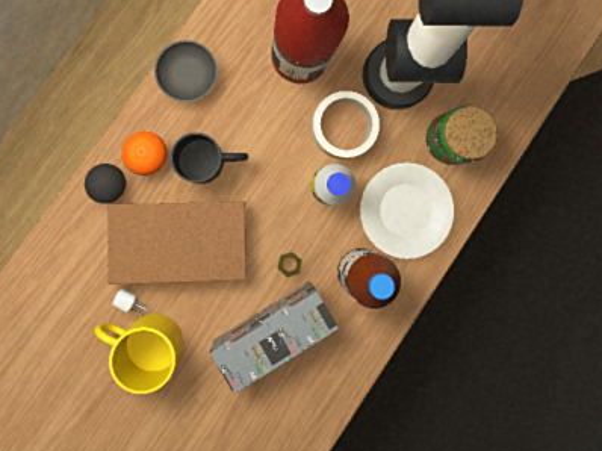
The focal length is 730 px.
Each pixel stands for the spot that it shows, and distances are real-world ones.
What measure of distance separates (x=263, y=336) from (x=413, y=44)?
0.43 meters

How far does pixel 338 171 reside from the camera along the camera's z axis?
3.216ft

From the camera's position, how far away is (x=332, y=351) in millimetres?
1098

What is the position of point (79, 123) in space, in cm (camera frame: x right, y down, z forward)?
(-53.5, -24.7, 176.9)

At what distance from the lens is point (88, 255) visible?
1.07 metres

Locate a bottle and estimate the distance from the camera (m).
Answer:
[333,185], 0.960 m

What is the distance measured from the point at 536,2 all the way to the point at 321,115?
1.290 feet

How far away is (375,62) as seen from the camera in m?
1.05

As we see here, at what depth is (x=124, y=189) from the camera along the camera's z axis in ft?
3.42

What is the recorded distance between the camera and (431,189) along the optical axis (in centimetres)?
108.9

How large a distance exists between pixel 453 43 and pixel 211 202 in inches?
16.37

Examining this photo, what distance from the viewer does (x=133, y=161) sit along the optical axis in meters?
1.02

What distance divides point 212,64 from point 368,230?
13.14 inches

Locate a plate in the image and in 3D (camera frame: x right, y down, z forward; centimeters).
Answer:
(407, 211), at (16.0, -2.2, 109.3)

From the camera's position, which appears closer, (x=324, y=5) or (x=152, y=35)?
(x=324, y=5)

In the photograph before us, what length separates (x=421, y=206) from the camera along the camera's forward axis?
3.591ft

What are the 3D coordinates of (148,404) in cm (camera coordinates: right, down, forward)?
(-21.5, 25.1, 108.4)
